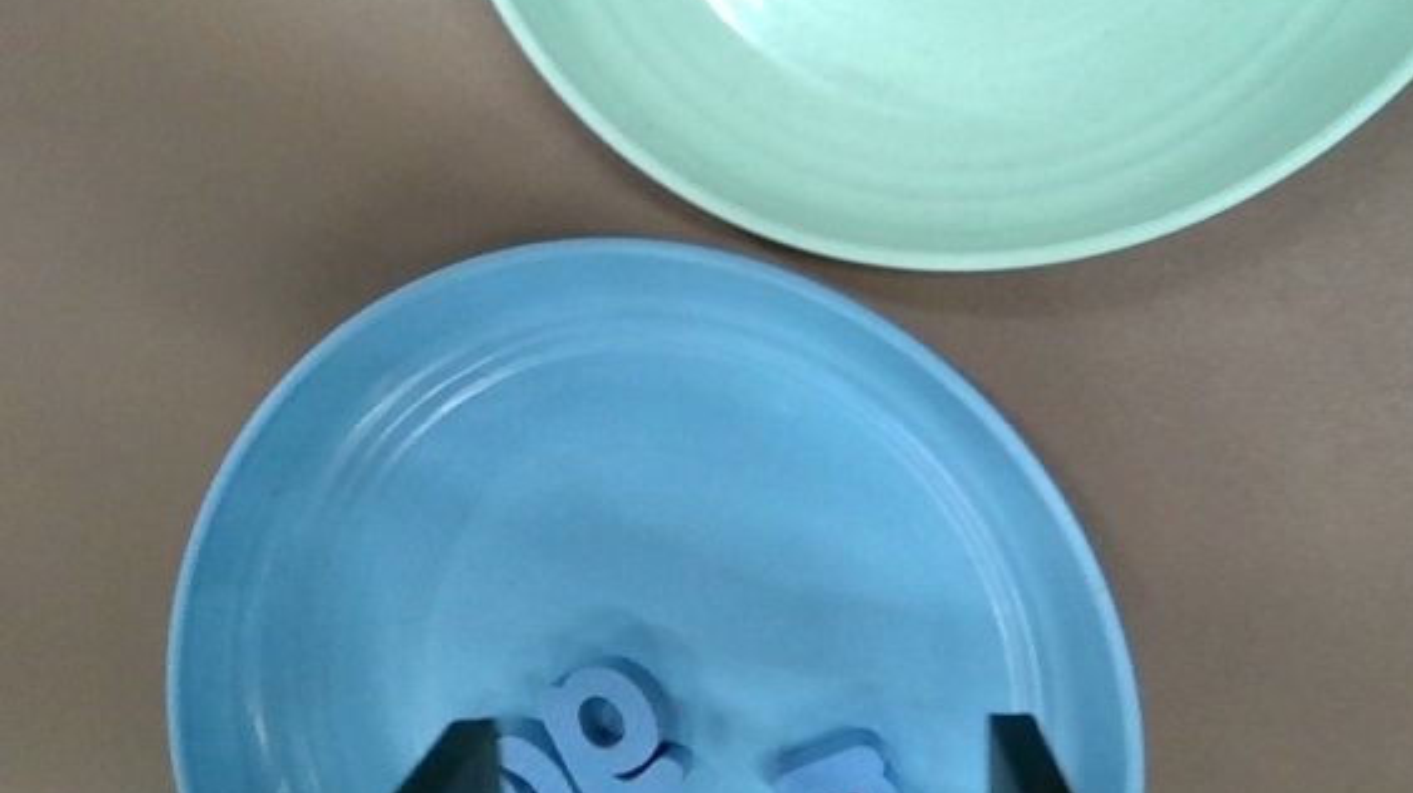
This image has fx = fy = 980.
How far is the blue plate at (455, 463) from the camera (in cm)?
19.9
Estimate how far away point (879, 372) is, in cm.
19.5
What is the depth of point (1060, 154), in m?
0.189
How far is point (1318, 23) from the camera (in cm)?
18.2
